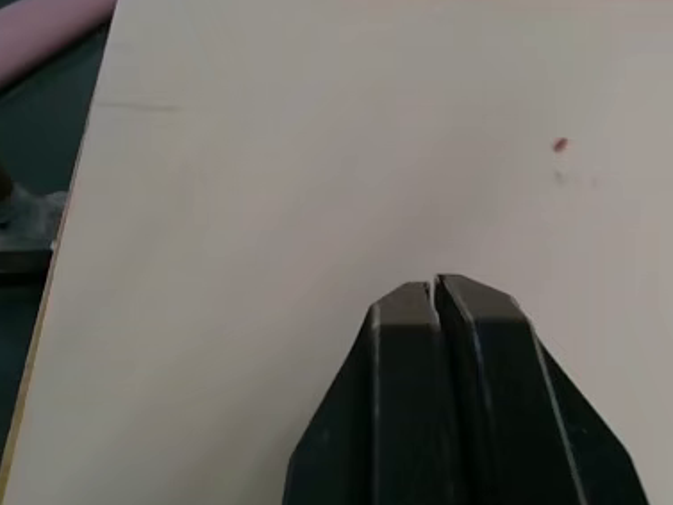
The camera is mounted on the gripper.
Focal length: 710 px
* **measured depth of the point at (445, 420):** 6.4 centimeters
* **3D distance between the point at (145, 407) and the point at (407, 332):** 10.6 centimeters
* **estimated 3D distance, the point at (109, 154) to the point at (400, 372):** 15.8 centimeters
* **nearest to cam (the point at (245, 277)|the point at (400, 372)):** The point at (400, 372)
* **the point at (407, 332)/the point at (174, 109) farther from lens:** The point at (174, 109)
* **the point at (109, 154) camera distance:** 20.4 centimeters
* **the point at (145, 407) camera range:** 16.2 centimeters
